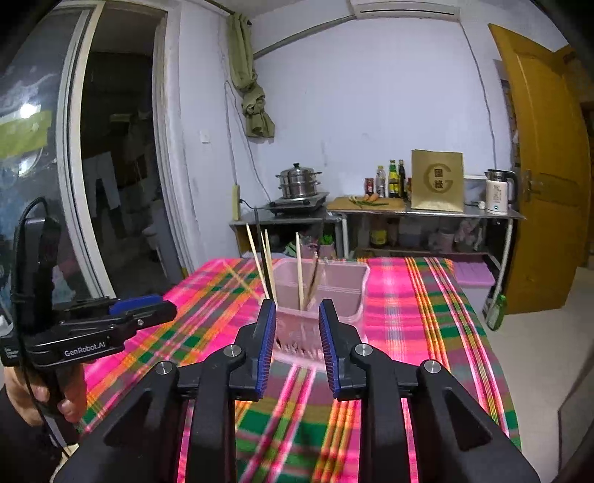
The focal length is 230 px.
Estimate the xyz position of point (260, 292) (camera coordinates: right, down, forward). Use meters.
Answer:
(-0.088, 0.108, 0.559)

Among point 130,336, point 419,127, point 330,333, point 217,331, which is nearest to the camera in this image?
point 330,333

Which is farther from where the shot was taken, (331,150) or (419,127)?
(331,150)

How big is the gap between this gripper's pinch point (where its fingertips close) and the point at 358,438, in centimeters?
21.3

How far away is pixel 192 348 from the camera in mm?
381

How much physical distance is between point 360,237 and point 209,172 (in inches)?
42.61

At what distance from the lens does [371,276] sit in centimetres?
56.1

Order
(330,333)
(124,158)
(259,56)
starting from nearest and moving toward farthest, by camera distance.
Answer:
(330,333), (259,56), (124,158)

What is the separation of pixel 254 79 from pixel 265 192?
936 millimetres

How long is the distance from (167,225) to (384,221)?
5.489ft

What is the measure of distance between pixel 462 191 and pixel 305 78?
4.391ft

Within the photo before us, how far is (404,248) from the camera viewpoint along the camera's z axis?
1430mm

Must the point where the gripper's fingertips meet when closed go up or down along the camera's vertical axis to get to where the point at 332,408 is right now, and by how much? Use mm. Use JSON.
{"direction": "down", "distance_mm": 173}

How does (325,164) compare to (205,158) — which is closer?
(205,158)

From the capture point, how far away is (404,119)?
4.086ft

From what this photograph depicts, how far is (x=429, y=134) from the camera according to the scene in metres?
1.212

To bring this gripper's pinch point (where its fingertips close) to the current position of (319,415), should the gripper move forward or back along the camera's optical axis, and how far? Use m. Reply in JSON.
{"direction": "forward", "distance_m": 0.108}

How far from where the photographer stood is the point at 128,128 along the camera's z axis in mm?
2075

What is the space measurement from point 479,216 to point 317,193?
101.7 cm

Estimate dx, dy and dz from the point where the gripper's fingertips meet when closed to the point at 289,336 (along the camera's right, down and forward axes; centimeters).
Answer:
(-1.0, 9.0, 18.8)

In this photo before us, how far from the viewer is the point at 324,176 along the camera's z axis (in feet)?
5.314

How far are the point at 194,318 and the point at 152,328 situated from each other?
0.116 meters

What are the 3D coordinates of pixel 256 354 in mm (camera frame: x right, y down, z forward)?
(-14, 39, 78)

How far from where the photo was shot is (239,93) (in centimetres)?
141.6

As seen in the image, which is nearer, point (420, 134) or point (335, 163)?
point (420, 134)

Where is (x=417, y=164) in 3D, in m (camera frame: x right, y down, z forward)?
(0.616, -0.426, 0.977)

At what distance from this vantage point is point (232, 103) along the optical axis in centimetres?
134.9
